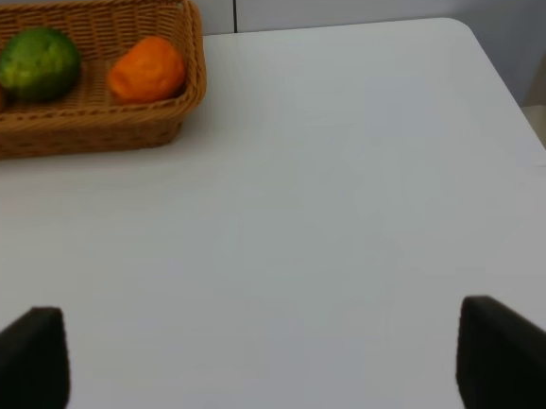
how wide would u say the orange seen at column 147, row 74 is
[1] 6.1 inches [2] 28.6 inches [3] 2.8 inches [4] 13.2 inches
3
distance camera the green fruit
[1] 21.7 inches [2] 11.4 inches
1
Could you estimate how far the orange seen at column 147, row 74 is from the camera?
[1] 29.8 inches [2] 20.2 inches [3] 64.4 inches [4] 43.8 inches
2
what is distance between the green fruit seen at column 39, row 61 and the tan basket seen at column 87, row 121
[1] 4.4 inches [2] 3.1 inches
1
